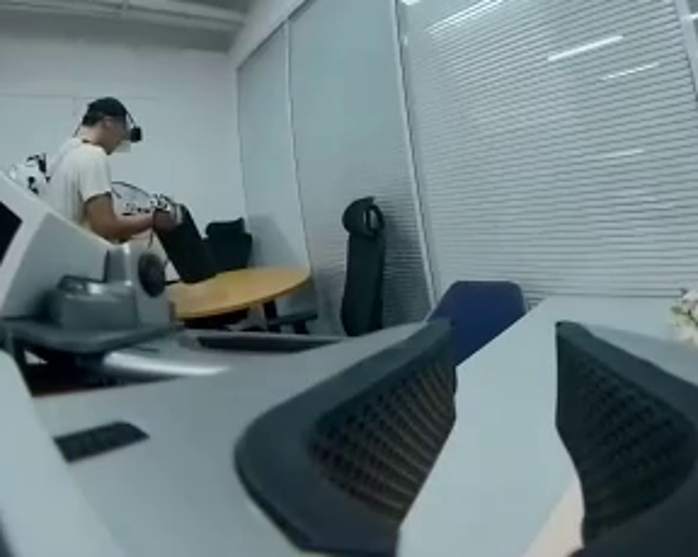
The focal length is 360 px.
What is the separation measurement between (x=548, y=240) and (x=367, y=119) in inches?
39.44

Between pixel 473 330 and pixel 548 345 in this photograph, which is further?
pixel 473 330

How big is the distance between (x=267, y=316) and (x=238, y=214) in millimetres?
1367

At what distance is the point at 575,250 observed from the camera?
938 millimetres

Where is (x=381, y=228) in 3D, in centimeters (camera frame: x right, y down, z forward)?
(12.8, -20.0, 154.5)

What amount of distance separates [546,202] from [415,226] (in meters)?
0.603

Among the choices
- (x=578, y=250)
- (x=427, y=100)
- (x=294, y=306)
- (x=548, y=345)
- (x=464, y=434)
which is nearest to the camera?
(x=464, y=434)

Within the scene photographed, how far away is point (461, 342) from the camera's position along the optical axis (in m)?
1.121

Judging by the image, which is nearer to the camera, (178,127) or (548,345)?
(548,345)

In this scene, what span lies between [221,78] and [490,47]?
115.35 inches

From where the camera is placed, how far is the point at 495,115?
1.023 m

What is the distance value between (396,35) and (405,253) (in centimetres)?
92.6

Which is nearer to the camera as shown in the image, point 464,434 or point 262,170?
point 464,434

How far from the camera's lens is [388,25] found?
4.356 feet

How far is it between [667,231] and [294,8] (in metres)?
2.382

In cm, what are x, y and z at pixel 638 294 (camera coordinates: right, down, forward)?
(75.6, 10.1, 81.5)

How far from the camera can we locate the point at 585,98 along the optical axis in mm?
757

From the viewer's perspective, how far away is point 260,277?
7.847 ft

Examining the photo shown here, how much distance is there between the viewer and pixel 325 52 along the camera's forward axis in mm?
1774

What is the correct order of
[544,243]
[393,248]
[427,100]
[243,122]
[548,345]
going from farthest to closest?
[243,122] → [393,248] → [427,100] → [544,243] → [548,345]

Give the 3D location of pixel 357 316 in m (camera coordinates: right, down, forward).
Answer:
(0.033, 0.155, 1.634)

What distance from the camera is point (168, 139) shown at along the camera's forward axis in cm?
306.7

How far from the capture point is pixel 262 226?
298.8cm
